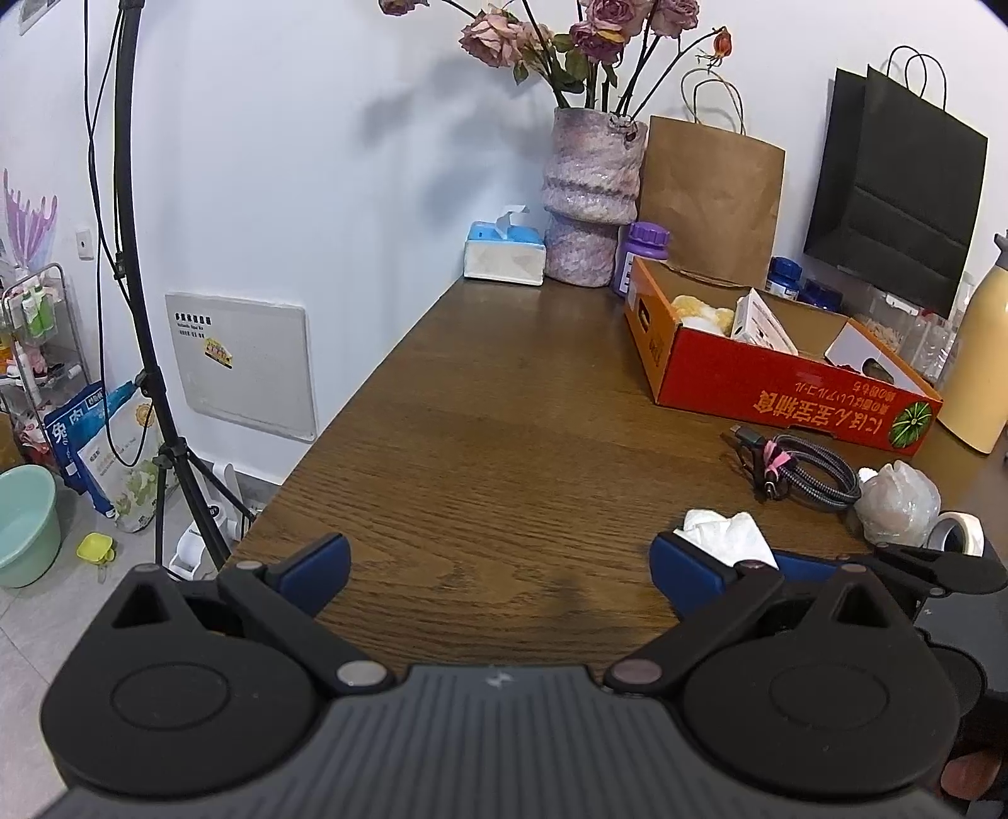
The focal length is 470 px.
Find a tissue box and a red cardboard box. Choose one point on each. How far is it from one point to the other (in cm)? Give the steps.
Tissue box: pixel (502, 251), depth ≈ 57.0 cm
Red cardboard box: pixel (698, 371), depth ≈ 34.8 cm
Offset in the image plane ≈ 23.3 cm
Depth offset = 57.0 − 34.8 = 22.2 cm
Straight-line distance = √(offset in the image plane² + depth offset²) = √(23.3² + 22.2²) = 32.2 cm
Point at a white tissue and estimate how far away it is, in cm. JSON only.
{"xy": [736, 538], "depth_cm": 22.8}
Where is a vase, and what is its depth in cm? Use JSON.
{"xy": [593, 166], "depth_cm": 52.0}
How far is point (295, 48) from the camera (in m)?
0.57
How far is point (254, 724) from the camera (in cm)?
4.3
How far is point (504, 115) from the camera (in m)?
0.61
